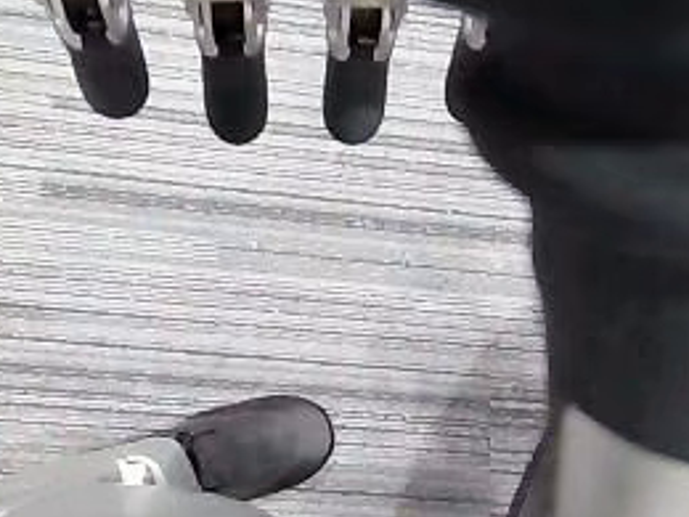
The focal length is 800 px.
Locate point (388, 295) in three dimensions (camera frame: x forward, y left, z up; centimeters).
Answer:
(61.2, -3.3, -2.9)

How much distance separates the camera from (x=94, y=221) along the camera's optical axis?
0.594 metres

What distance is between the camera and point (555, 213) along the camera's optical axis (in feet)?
0.221

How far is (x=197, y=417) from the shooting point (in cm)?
55.8

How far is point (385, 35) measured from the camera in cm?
16.1

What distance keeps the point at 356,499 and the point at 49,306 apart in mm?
264

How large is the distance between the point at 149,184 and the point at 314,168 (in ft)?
0.415

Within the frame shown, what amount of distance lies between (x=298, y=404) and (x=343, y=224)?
0.482ft

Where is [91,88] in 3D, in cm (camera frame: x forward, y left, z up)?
(16.8, 5.3, 3.5)

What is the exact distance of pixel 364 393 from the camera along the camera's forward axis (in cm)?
59.0

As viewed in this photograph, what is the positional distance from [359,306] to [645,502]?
21.06 inches

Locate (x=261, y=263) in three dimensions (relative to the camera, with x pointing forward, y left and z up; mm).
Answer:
(604, 64, -5)

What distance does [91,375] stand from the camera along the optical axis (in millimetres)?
566

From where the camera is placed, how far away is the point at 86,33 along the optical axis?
151mm

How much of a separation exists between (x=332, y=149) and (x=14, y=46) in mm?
254

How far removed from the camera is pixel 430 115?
2.158ft

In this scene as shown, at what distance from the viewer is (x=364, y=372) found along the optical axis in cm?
59.4

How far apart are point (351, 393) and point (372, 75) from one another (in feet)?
1.440
